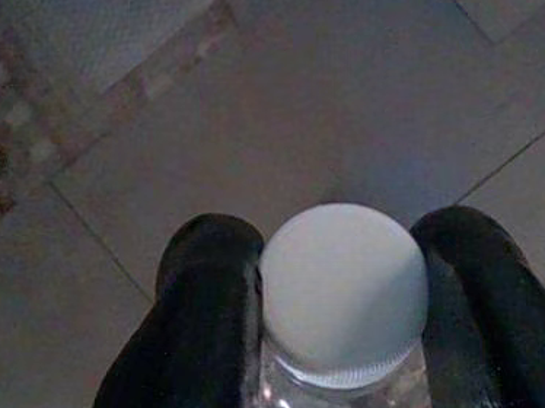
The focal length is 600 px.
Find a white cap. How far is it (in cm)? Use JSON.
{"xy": [346, 286], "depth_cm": 8.7}
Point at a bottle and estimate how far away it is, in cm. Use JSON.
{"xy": [356, 383], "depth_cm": 8.8}
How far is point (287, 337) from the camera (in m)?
0.086
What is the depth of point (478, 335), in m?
0.069
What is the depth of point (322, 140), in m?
0.638
